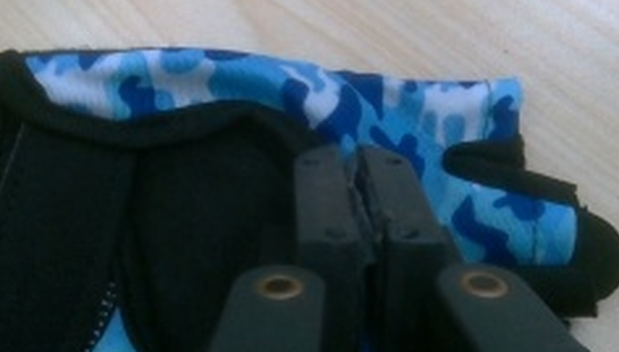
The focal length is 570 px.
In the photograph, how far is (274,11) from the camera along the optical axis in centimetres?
13.9

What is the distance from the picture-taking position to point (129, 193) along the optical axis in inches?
3.85

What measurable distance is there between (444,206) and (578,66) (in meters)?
0.062

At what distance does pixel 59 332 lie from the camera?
90 millimetres

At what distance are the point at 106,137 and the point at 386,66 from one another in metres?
0.067

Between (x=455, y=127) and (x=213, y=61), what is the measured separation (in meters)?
0.046

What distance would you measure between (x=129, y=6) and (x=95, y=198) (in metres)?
0.063

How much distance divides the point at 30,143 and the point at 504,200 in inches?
3.27

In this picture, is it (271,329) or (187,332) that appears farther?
(187,332)

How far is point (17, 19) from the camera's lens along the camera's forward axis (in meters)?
0.136

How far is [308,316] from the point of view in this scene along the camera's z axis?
65 millimetres

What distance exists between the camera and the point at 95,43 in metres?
0.134

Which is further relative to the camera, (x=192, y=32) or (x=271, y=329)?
(x=192, y=32)

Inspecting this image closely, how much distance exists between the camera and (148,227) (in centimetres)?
9.7

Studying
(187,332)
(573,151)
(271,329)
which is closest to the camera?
(271,329)

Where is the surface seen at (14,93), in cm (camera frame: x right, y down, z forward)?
(-5.3, -1.5, 10.1)

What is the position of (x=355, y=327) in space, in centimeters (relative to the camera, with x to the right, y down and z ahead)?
(0.6, 2.1, 7.9)

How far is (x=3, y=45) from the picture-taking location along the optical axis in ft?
0.437

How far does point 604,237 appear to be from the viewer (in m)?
0.100

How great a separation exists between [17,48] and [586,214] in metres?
0.128

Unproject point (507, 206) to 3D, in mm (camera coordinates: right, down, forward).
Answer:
(33, 5, 97)

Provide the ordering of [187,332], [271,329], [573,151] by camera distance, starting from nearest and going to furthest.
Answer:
[271,329] → [187,332] → [573,151]

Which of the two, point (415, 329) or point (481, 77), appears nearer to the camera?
point (415, 329)
